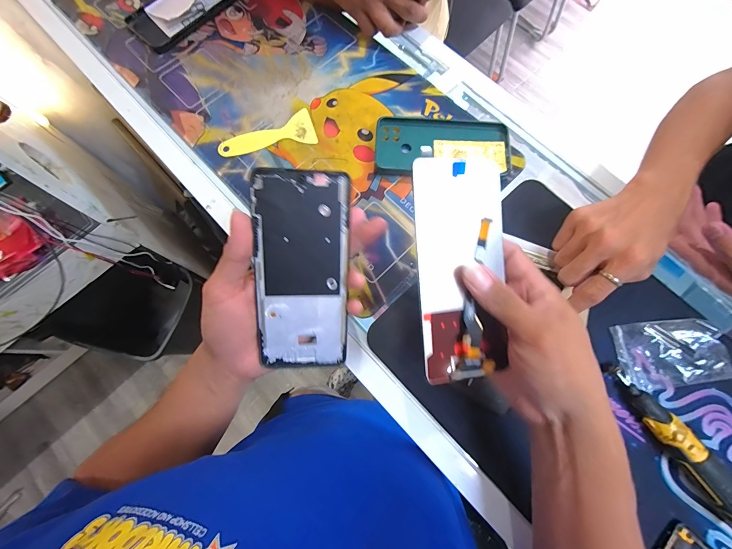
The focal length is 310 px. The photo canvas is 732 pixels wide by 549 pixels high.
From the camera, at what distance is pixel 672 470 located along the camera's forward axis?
30.7 centimetres

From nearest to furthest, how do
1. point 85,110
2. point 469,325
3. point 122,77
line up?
point 469,325 < point 122,77 < point 85,110

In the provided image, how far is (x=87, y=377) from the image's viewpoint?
129.3 centimetres

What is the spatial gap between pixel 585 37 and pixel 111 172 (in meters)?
2.439

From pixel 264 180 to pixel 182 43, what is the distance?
390mm

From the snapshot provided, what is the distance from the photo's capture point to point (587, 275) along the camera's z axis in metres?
0.310

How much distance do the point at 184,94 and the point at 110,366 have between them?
57.73 inches

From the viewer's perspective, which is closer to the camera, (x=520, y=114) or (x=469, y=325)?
(x=469, y=325)

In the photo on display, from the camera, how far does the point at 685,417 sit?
320 mm

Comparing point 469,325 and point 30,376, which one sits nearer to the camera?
point 469,325

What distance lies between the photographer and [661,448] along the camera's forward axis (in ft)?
1.021

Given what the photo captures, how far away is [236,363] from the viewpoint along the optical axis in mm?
273

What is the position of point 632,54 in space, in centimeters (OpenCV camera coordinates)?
(146.6, -121.2, 173.0)

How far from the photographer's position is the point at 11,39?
31.11 inches

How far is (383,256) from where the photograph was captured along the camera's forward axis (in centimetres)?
37.3

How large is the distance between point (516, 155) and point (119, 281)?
3.243ft

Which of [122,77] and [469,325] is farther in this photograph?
[122,77]

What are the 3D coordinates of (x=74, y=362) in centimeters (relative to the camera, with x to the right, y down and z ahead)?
(-122.1, 36.9, 131.4)

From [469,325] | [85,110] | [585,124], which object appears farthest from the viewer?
[585,124]

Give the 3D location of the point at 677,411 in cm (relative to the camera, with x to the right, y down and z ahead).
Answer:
(32.0, 14.1, 32.3)

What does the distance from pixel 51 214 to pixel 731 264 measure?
1090 millimetres

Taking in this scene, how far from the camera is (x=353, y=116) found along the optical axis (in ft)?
1.380

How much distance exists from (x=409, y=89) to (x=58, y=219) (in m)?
0.765
